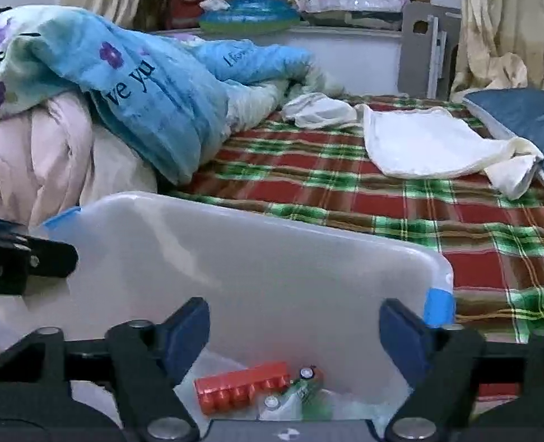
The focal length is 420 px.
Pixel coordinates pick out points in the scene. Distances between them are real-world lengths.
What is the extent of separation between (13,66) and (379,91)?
1.82 m

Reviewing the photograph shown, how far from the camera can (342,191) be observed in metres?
0.67

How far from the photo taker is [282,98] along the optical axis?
1187mm

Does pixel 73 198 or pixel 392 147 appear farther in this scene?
pixel 392 147

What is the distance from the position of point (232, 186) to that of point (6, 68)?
0.40 m

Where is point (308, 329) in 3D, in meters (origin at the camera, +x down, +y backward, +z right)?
(0.081, -0.306, 0.027)

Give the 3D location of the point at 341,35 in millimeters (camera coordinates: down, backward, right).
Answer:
(-913, -1901, 336)

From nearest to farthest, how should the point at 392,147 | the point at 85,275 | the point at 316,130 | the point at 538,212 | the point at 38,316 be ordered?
the point at 38,316 → the point at 85,275 → the point at 538,212 → the point at 392,147 → the point at 316,130

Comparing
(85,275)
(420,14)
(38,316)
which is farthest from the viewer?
(420,14)

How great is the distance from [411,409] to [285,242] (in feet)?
0.75

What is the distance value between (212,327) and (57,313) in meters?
0.13

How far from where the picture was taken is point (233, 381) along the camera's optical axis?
30.5 cm

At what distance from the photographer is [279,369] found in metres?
0.31

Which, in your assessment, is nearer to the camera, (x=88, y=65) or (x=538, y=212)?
(x=88, y=65)

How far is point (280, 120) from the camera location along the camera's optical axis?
1095mm

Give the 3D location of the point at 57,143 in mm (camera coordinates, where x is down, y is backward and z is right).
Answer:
(-91, -449, -258)

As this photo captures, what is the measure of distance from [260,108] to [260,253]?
0.83 m

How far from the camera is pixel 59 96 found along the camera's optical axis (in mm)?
468

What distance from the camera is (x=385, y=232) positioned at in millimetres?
552

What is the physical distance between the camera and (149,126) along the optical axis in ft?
1.73

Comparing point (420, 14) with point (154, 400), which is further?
point (420, 14)

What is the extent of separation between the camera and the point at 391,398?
28.6cm

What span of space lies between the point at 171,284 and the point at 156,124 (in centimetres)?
26.7
